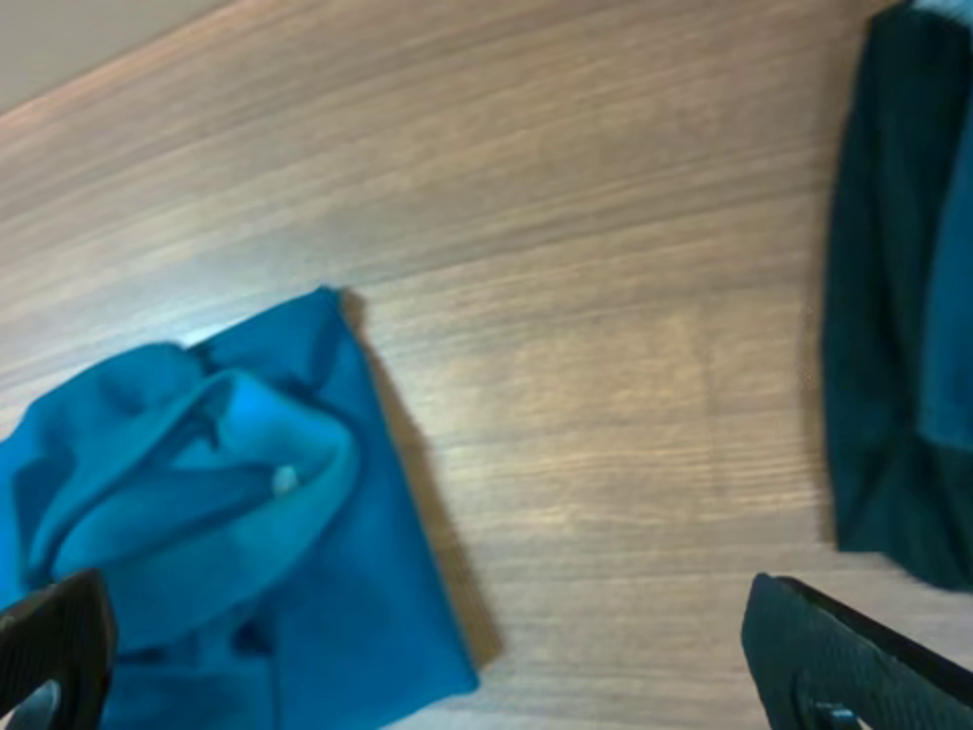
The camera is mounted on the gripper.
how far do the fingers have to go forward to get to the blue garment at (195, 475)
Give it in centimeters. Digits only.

23.3

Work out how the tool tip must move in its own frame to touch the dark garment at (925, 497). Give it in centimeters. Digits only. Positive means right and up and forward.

[19.0, -8.5, 14.2]

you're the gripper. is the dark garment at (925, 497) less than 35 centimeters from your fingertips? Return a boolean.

True

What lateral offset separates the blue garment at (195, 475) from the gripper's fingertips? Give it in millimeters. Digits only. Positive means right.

-139

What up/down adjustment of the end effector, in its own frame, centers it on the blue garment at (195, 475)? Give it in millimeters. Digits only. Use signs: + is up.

-137

